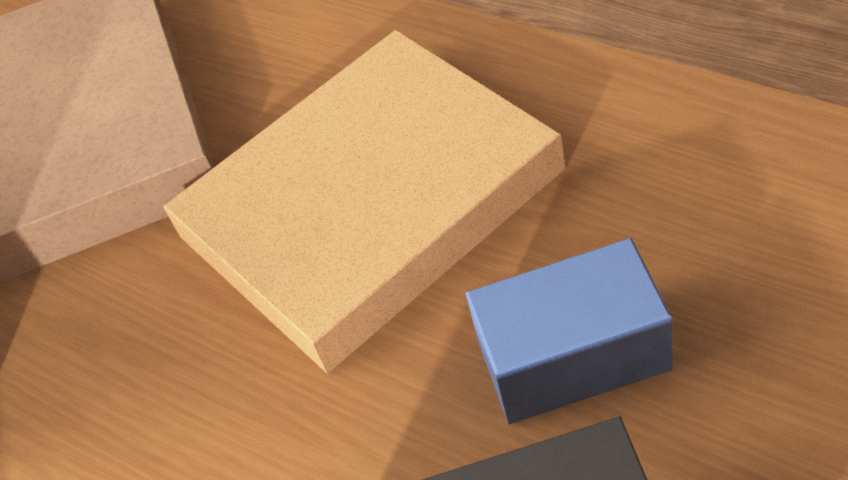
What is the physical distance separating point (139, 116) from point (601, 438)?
35.1 cm

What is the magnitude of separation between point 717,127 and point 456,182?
5.87 inches

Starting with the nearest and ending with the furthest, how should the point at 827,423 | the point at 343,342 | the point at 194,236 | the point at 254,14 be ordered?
the point at 827,423
the point at 343,342
the point at 194,236
the point at 254,14

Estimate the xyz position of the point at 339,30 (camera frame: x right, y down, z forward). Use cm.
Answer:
(-5.4, -13.3, 73.4)

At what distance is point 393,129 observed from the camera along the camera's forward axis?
24.89 inches

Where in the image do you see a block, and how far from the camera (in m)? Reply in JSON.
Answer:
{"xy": [572, 330], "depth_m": 0.512}

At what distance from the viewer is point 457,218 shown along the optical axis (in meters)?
0.586

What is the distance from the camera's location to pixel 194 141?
2.122ft

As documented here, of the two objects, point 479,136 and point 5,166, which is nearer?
point 479,136

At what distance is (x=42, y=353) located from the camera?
2.033 ft

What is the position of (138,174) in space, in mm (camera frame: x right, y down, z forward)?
(-157, -36, 639)

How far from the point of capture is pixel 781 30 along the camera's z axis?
5.898 feet

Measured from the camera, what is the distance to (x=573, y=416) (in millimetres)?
540

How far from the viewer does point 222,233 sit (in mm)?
609

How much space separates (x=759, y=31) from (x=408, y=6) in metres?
1.206

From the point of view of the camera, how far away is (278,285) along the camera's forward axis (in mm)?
581

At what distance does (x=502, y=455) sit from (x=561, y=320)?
0.085 m

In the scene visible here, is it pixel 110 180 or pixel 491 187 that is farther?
pixel 110 180
